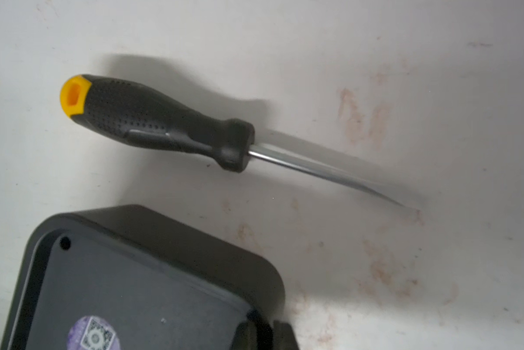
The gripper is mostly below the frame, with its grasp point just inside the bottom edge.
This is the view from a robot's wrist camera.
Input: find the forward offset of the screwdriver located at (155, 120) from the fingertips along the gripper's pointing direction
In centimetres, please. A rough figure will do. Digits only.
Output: 5
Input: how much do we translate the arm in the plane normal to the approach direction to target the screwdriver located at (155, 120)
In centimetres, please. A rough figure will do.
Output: left 4, up 5
